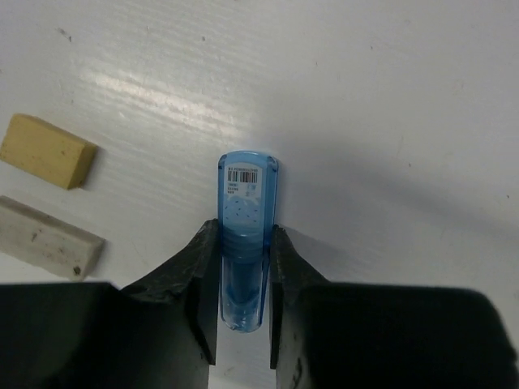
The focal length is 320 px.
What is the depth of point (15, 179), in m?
0.147
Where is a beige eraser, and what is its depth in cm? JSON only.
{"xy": [46, 151], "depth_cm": 13.4}
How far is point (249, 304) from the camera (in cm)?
14.7
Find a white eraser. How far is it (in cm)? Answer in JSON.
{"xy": [49, 238], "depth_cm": 14.1}
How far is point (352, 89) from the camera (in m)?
0.144
